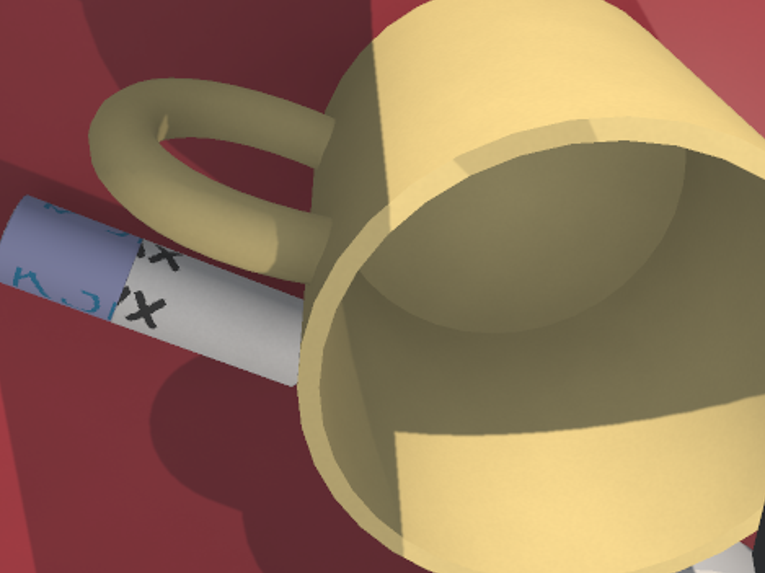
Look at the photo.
[INFO] L/R of the mug at (532, 289) w.r.t. gripper: right
[INFO] the battery at (150, 289) L/R of the fingertips: left
[INFO] gripper advance to level with the battery at (150, 289) (inches): 3.5
[INFO] lateral move to align with the spot at pixel (72, 185) (inches; positive means left): 2.0
